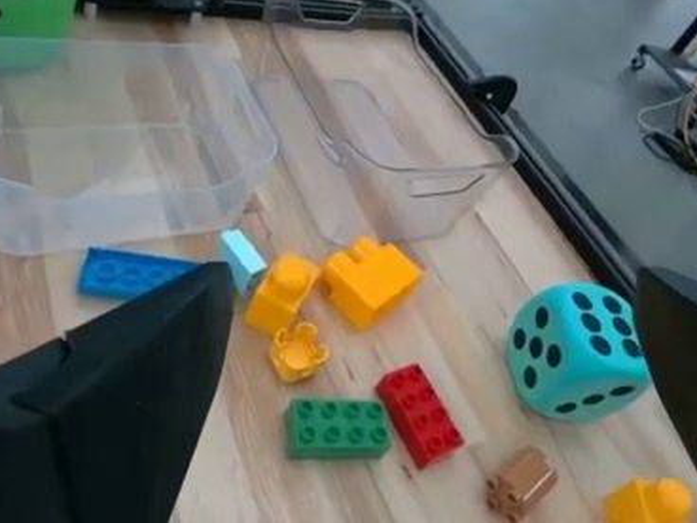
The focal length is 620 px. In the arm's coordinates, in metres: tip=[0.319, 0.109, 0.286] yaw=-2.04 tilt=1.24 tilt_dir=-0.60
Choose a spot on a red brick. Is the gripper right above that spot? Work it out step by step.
Red brick: pixel (417, 414)
Going straight down, the gripper lands: below the image
Gap right in the image ~ 0.124 m
Gap up in the image ~ 0.146 m
Image right, in the arm's axes = (cos(yaw), sin(yaw)) = (cos(-2.04), sin(-2.04)) = (-0.452, -0.892)
Image up, in the arm's axes = (-sin(yaw), cos(yaw)) = (0.892, -0.452)
Move = gap right * image right + gap up * image up = 0.124 * (-0.452, -0.892) + 0.146 * (0.892, -0.452) = (0.074, -0.177) m
New position = tip + move = (0.319, 0.109) + (0.074, -0.177) = (0.393, -0.068) m
Distance to move = sqrt(0.074**2 + (-0.177)**2) = 0.192 m
Lined up (within 0.02 m)? 0.192 >= 0.02, so no
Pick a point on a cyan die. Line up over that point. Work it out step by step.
Cyan die: pixel (578, 351)
Going straight down, the gripper lands: below the image
Gap right in the image ~ 0.228 m
Gap up in the image ~ 0.186 m
Image right, in the arm's axes = (cos(yaw), sin(yaw)) = (cos(-2.04), sin(-2.04)) = (-0.452, -0.892)
Image up, in the arm's axes = (-sin(yaw), cos(yaw)) = (0.892, -0.452)
Move = gap right * image right + gap up * image up = 0.228 * (-0.452, -0.892) + 0.186 * (0.892, -0.452) = (0.063, -0.287) m
New position = tip + move = (0.319, 0.109) + (0.063, -0.287) = (0.382, -0.178) m
Distance to move = sqrt(0.063**2 + (-0.287)**2) = 0.294 m
Lined up before moving (within 0.02 m)? 0.294 >= 0.02, so no
